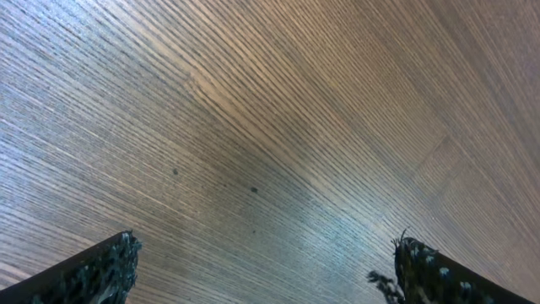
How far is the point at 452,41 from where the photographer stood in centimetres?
18.7

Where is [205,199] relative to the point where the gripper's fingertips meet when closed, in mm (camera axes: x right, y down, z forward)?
(-36, -7, 61)

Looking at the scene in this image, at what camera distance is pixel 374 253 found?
211 mm

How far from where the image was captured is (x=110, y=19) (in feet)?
0.400

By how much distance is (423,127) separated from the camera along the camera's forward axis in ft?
0.646

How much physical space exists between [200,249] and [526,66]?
11.11 inches

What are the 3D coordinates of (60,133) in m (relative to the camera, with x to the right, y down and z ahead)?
(-0.098, -0.009, 0.126)

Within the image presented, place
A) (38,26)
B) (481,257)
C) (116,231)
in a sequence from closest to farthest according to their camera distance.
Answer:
(38,26), (116,231), (481,257)

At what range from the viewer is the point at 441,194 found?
22.0 centimetres

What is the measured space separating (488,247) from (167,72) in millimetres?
317

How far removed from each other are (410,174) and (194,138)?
0.517 feet

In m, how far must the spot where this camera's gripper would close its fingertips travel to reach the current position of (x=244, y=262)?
0.089

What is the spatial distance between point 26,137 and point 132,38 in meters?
0.065

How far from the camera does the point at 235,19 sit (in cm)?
13.9

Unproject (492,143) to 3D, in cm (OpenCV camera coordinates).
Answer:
(18.5, -0.7, 22.5)

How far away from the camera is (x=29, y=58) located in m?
0.116

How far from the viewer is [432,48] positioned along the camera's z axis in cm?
18.3

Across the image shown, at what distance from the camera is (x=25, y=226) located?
0.131 metres

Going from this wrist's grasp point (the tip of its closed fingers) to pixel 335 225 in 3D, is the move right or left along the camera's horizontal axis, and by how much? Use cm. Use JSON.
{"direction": "right", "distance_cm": 4.6}

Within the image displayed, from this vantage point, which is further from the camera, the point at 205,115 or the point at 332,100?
the point at 332,100

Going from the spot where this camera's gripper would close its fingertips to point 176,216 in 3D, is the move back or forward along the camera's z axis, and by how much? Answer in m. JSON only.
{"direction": "forward", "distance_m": 0.058}

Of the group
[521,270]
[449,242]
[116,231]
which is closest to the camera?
[116,231]

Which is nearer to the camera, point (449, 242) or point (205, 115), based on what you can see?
point (205, 115)

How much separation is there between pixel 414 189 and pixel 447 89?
0.077 m

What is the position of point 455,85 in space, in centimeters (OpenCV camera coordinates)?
(13.4, -4.9, 19.7)

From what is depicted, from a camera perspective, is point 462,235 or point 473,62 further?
point 462,235

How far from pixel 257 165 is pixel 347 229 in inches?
3.37
